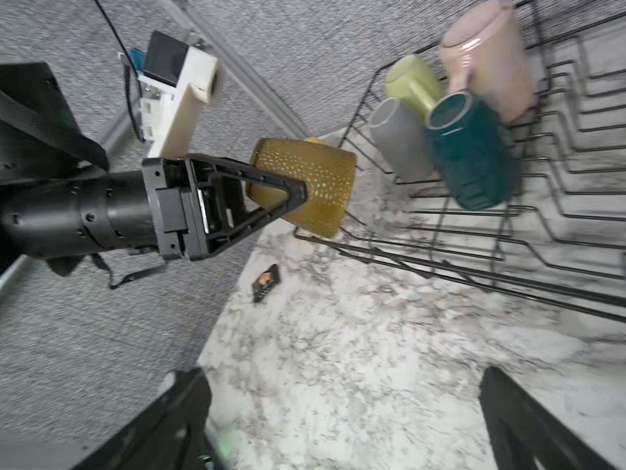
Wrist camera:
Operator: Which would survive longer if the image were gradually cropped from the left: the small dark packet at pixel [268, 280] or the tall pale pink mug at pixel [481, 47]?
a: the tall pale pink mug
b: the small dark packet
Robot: a
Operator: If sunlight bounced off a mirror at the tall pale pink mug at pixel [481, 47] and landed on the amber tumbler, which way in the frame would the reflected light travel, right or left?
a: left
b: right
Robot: a
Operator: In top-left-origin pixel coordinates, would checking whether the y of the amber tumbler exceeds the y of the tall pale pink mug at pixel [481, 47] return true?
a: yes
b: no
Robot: a
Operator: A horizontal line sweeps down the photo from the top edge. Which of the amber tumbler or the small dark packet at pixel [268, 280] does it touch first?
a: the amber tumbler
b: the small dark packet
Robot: a
